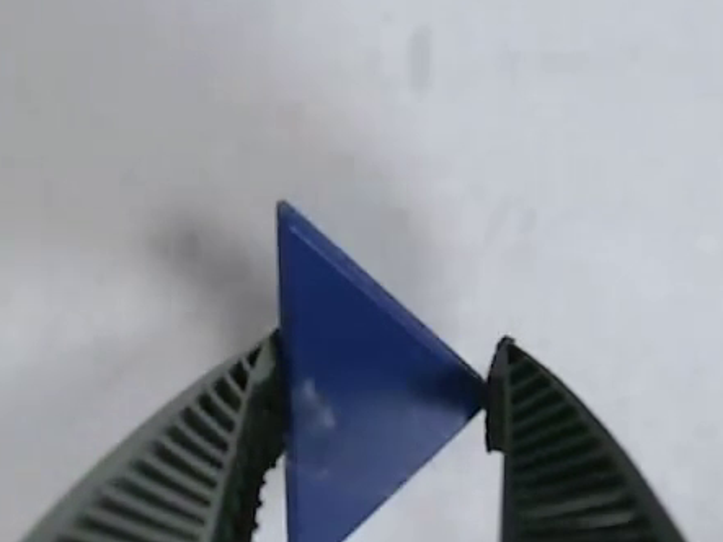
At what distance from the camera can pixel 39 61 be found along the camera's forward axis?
0.390 ft

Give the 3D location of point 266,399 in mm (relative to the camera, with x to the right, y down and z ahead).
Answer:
(-14, 19, 111)

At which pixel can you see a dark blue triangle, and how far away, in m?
(354,381), 0.113 m

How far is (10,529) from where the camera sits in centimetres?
14.4

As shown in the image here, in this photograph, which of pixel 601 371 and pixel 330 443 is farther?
pixel 601 371

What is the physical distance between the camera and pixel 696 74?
0.13 meters

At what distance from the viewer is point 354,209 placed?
0.425ft

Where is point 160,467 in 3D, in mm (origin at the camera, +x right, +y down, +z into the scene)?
(-25, 24, 93)

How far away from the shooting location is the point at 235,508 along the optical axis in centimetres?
9.2

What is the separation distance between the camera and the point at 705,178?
132 millimetres

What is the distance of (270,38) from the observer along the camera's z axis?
0.394 feet

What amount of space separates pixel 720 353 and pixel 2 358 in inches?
5.24

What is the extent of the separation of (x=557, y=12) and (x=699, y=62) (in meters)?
0.03

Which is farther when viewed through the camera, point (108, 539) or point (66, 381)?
point (66, 381)

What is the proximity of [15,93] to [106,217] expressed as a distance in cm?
2.5

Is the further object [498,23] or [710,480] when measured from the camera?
[710,480]

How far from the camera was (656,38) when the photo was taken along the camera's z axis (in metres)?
0.12
